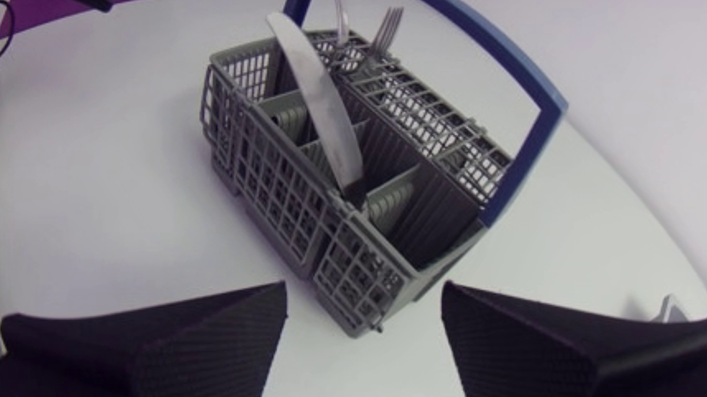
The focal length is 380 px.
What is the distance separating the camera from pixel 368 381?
25.7cm

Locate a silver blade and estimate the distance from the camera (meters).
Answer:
(327, 106), 0.169 meters

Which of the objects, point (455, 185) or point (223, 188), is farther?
point (223, 188)

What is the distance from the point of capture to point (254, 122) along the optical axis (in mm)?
232

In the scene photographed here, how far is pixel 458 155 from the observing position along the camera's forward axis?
262 millimetres

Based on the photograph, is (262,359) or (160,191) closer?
(262,359)

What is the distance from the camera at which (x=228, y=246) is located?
295mm

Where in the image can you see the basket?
(369, 163)

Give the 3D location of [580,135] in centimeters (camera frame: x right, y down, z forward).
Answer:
(45.1, -12.4, 64.0)

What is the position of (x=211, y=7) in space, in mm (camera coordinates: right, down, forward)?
(-242, -321, 542)

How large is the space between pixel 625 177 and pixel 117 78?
0.85 metres

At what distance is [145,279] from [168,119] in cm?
18.5

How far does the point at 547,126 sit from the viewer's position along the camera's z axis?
16.6 cm

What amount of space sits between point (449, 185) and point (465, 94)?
1.271 feet

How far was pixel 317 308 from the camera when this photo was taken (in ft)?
0.93

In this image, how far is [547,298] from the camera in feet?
1.15

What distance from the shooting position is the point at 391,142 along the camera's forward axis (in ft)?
0.85

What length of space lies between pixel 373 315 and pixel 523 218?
0.28 meters

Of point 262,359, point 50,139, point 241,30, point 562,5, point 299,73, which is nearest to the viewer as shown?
point 262,359
